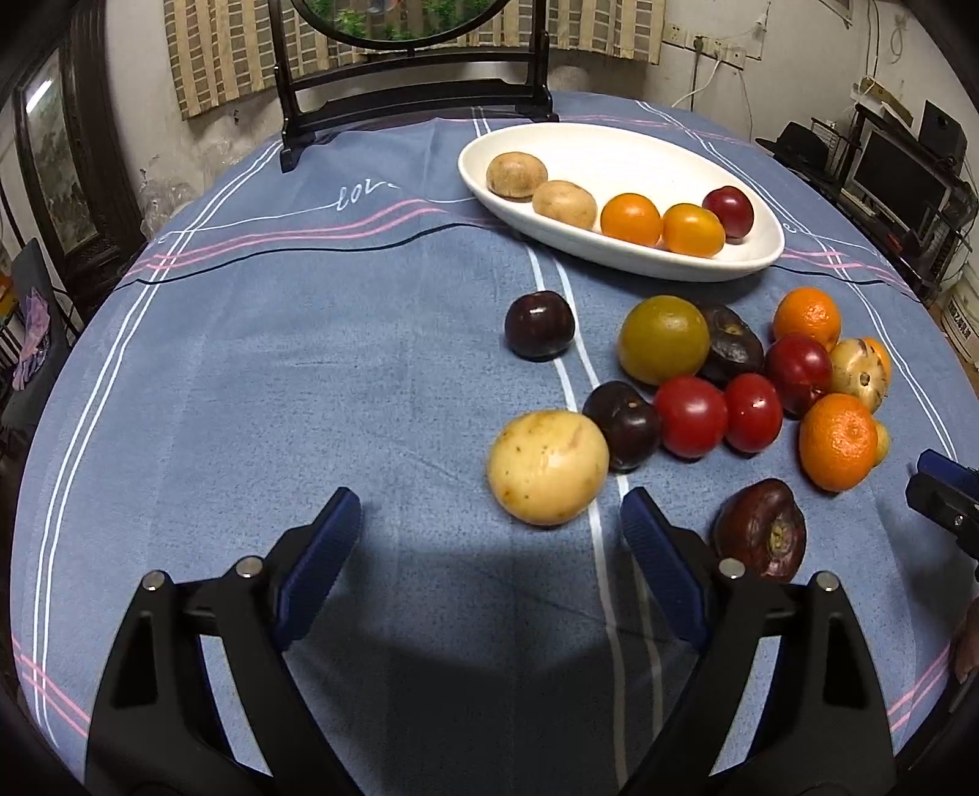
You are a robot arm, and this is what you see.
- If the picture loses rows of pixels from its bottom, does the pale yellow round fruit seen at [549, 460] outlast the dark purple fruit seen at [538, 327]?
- no
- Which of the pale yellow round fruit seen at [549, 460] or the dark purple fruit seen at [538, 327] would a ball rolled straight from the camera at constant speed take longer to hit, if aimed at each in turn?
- the dark purple fruit
